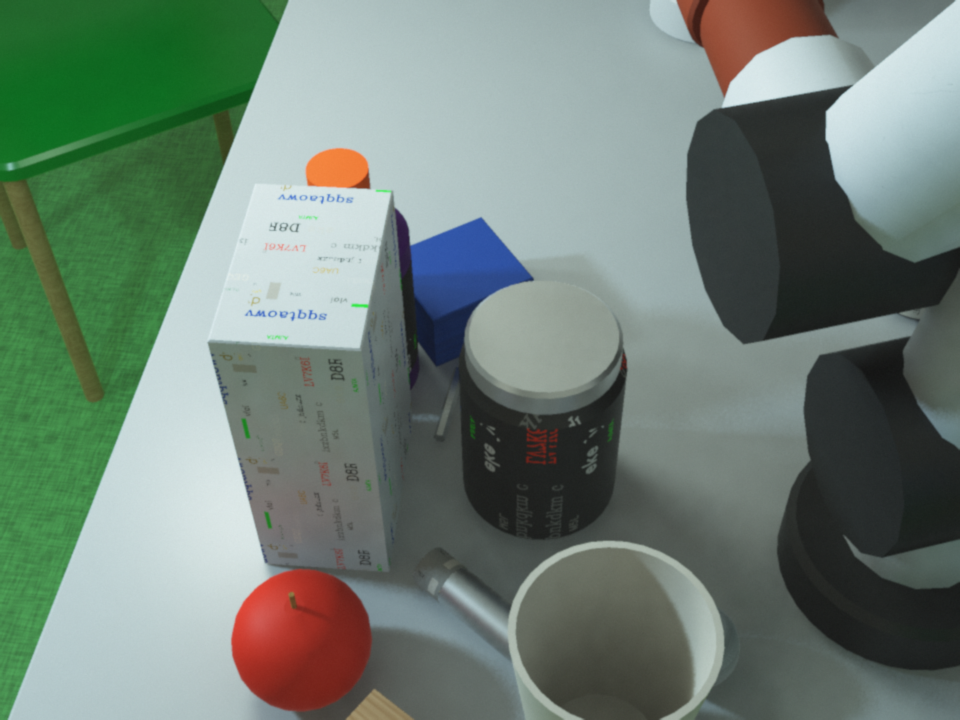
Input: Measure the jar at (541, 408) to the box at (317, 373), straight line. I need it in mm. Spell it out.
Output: One hundred four millimetres
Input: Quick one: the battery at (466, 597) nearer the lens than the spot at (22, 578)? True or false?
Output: True
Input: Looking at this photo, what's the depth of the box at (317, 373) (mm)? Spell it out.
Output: Five hundred twenty-three millimetres
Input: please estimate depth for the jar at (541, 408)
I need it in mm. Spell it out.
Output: Five hundred sixty-seven millimetres
